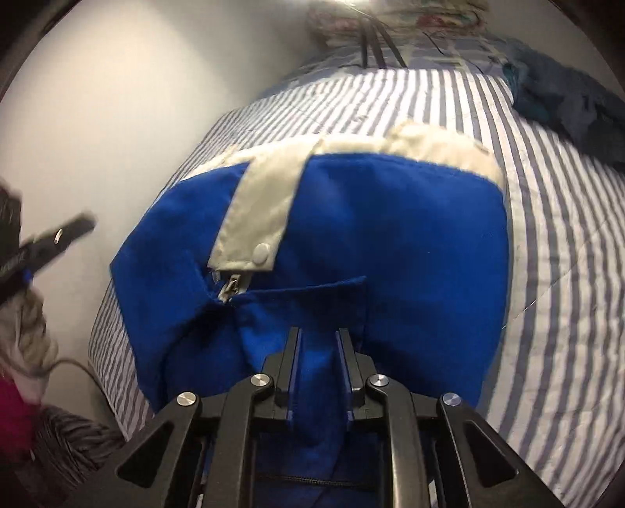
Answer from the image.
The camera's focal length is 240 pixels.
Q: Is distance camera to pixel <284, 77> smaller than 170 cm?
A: Yes
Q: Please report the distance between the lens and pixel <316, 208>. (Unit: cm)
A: 13.8
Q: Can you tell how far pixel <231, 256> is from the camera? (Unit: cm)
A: 15.6
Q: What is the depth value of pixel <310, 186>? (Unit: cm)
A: 14.3
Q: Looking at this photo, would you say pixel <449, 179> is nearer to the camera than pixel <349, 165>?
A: Yes
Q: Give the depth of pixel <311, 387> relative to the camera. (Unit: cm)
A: 10.7
